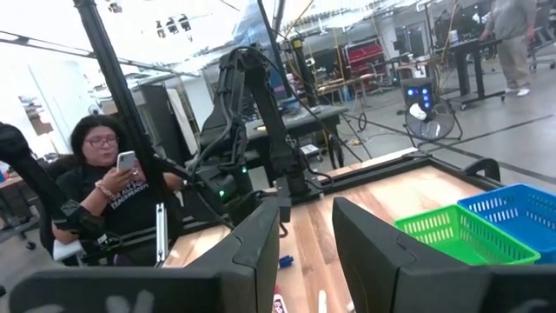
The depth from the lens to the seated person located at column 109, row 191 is 84.6cm.
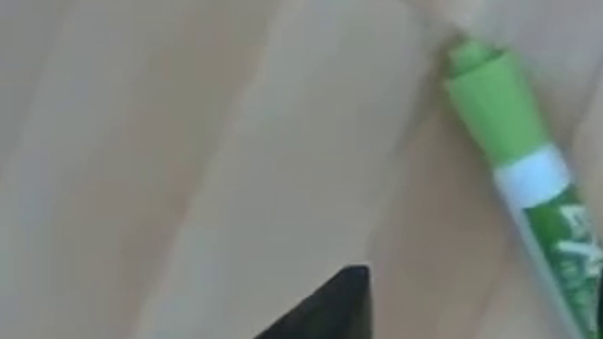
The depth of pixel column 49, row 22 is 17.2cm.
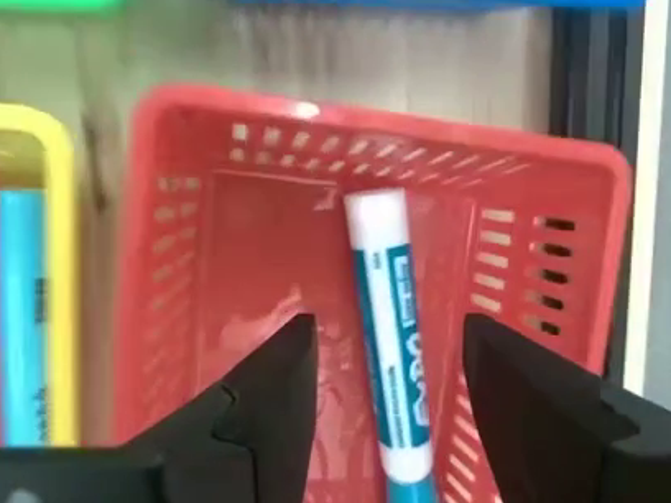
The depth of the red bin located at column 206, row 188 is 15.5cm.
